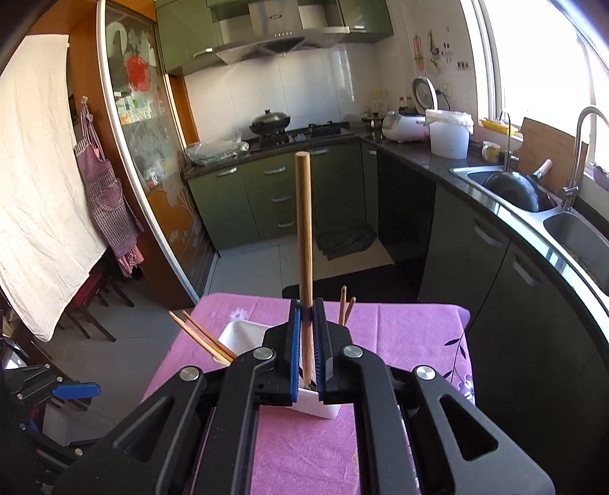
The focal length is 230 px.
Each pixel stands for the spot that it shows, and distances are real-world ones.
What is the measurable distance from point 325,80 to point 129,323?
8.686 ft

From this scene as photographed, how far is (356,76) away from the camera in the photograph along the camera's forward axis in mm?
1634

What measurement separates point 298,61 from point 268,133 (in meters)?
0.766

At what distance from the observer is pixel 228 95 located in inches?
63.98

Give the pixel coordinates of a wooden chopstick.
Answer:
(305,236)

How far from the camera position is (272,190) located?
5.433 feet

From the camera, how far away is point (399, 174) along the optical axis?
3.479 ft

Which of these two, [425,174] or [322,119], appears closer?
[425,174]

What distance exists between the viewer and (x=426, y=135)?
108.1cm

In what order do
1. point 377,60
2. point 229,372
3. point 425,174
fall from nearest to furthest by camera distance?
point 229,372 < point 425,174 < point 377,60

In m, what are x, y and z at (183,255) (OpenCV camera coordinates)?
(-0.767, 0.028, 1.377)

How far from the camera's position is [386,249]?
155.4 cm

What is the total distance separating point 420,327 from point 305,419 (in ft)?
0.852

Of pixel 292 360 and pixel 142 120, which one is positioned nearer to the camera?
pixel 292 360

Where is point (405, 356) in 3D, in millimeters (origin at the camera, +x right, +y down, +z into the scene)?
(176, 180, 344)

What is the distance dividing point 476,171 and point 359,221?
47.52 inches

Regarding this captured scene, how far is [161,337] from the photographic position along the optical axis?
1331mm

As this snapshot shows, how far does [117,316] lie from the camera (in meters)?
1.543
